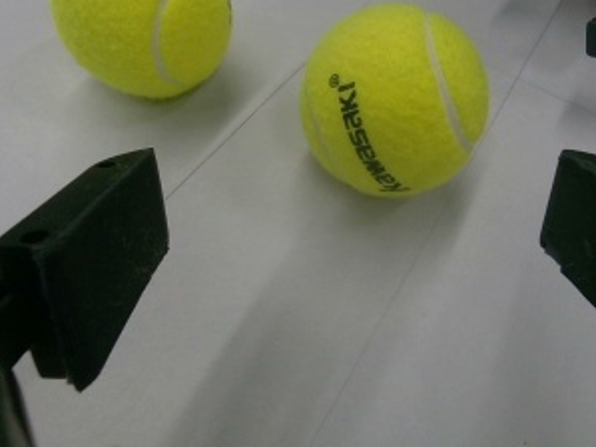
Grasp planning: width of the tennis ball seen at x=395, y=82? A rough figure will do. About 62 millimeters across.
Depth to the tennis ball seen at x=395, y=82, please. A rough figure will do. Roughly 129 millimeters from the viewpoint.
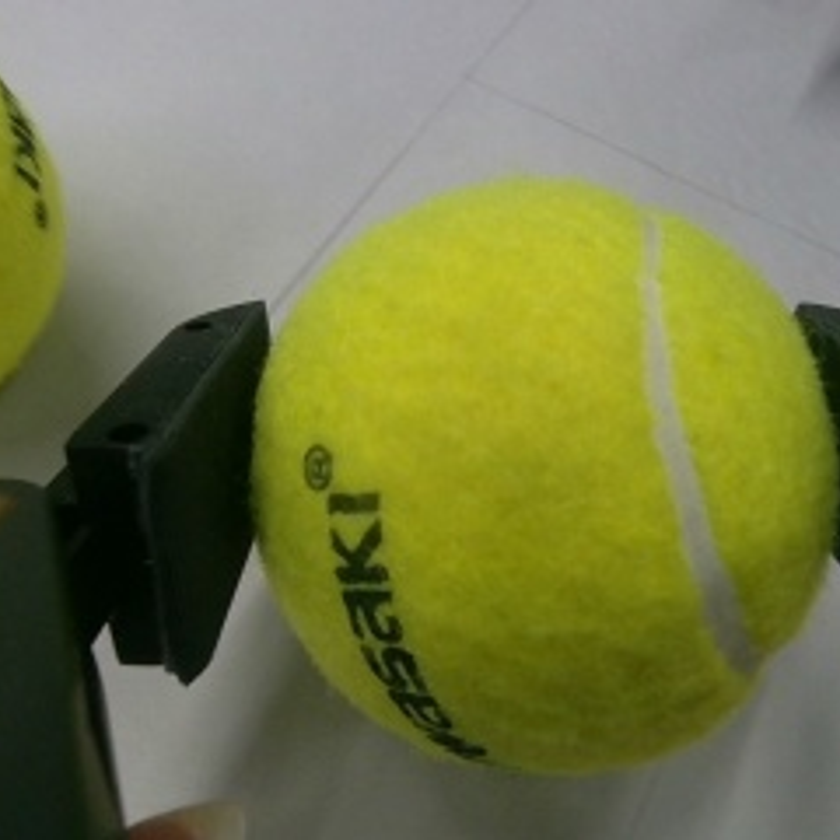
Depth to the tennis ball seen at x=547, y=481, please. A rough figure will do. Roughly 62 millimeters from the viewpoint.
